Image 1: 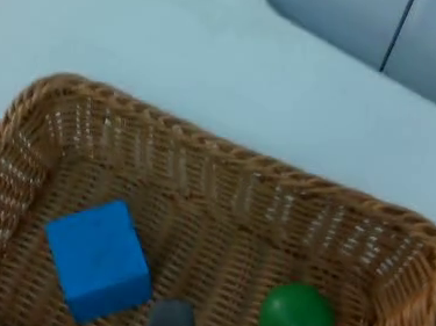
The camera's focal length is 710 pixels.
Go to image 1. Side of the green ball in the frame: right.
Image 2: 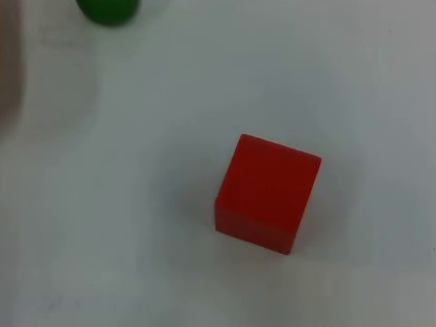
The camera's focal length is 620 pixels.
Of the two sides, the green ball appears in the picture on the left.
